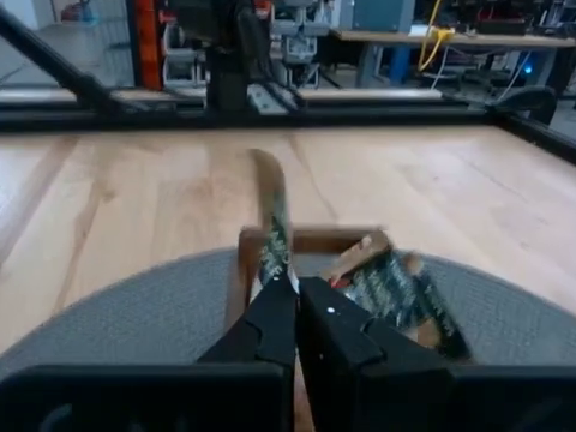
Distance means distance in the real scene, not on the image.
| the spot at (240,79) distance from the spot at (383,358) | 43.6 cm. |
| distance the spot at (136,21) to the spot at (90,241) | 189.0 cm. |
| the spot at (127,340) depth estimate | 19.3 cm. |
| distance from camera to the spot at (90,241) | 26.2 cm. |
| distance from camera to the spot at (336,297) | 8.9 cm. |
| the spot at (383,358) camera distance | 6.3 cm. |
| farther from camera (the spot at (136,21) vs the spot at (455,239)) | The spot at (136,21). |
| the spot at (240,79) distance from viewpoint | 45.3 cm. |
